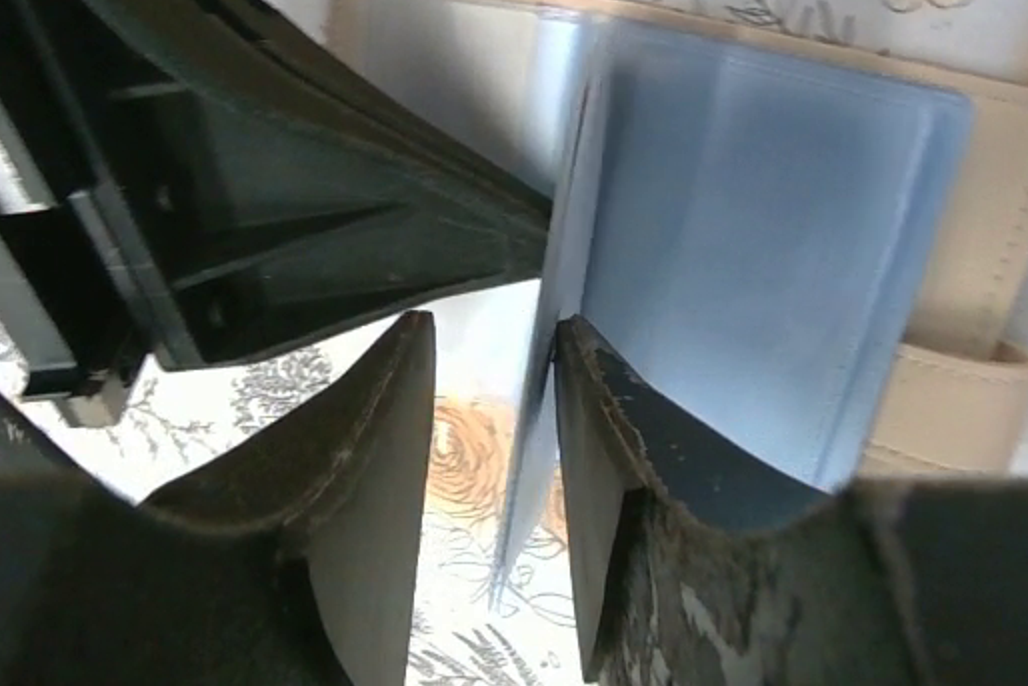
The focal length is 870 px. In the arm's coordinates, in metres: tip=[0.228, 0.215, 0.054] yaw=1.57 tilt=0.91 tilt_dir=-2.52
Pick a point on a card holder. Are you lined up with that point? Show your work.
Card holder: at (965, 379)
Going straight down, the gripper lands at: (625, 277)
Error right in the picture ≈ 0.067 m
Error up in the picture ≈ -0.009 m
Picture right, in the arm's axes = (cos(yaw), sin(yaw)) = (cos(1.57), sin(1.57)) = (0.001, 1.000)
Picture up, in the arm's axes = (-sin(yaw), cos(yaw)) = (-1.000, 0.001)
Move = error right · picture right + error up · picture up = 0.067 · (0.001, 1.000) + (-0.009) · (-1.000, 0.001) = (0.009, 0.067) m
Target = tip + move = (0.228, 0.215) + (0.009, 0.067) = (0.237, 0.282) m
Length of the move = √(0.009² + 0.067²) = 0.068 m
Lined up (within 0.02 m)? 0.068 ≥ 0.02, so no
